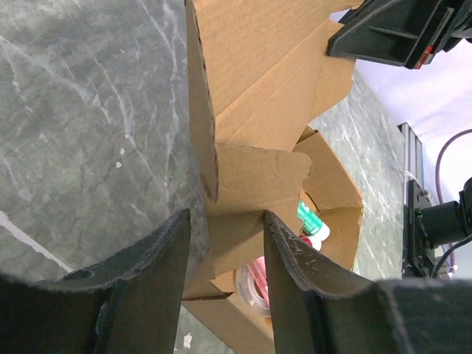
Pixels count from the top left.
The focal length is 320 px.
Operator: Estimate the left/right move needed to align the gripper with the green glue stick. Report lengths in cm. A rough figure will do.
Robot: Right: 7cm.
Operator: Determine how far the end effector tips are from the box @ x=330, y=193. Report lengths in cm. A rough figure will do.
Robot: About 20cm.
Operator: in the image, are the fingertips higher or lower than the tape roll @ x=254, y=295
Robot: Higher.
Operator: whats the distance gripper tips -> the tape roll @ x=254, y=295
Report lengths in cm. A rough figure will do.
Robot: About 12cm.
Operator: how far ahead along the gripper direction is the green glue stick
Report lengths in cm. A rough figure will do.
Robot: About 7cm.
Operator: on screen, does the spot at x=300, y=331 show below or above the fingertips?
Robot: Below.
